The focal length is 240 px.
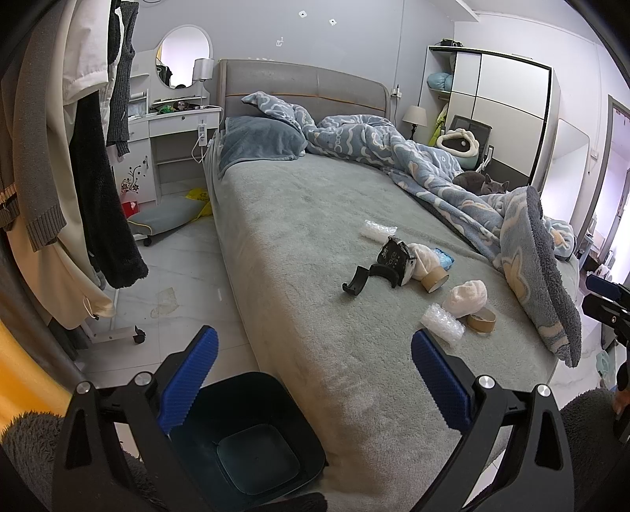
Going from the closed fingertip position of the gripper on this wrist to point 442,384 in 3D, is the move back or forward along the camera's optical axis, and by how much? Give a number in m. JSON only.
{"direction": "back", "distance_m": 0.057}

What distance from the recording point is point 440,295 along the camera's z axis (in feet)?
1.175

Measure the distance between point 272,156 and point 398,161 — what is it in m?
0.543

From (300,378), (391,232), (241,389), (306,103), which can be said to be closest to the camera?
(300,378)

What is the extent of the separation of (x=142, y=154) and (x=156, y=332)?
1.173 meters

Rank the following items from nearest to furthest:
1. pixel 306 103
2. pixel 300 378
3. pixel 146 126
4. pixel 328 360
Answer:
pixel 328 360, pixel 300 378, pixel 146 126, pixel 306 103

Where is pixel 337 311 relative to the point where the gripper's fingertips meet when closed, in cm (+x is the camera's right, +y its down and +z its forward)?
(3.4, 3.4, 19.2)

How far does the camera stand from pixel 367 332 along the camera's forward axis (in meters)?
0.291

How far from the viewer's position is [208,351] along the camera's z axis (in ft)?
0.314

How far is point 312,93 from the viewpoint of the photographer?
1.559 meters

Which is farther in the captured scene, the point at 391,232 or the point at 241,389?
the point at 391,232

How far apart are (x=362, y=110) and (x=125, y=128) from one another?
5.989ft

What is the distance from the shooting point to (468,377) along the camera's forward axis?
0.067 m

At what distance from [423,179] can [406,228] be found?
1.078ft

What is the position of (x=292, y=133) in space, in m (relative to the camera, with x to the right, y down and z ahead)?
(-0.097, -0.624, 1.069)

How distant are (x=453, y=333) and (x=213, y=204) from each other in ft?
3.826

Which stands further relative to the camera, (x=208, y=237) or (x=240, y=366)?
(x=208, y=237)

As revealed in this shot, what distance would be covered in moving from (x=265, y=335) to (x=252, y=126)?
3.254ft

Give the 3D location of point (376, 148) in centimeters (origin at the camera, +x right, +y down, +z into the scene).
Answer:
(28.8, -50.9, 98.7)

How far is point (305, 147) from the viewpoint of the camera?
1179mm

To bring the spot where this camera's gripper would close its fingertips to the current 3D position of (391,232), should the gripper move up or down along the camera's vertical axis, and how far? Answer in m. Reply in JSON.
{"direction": "up", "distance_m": 0.091}

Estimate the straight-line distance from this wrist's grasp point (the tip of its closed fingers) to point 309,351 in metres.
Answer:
0.187

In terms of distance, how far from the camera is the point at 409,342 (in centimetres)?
27.8

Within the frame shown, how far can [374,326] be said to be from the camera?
0.979ft

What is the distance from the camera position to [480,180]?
2.519 feet

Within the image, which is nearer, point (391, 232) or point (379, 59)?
point (391, 232)

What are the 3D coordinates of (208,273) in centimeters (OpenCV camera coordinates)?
(-45.6, 5.6, 98.8)
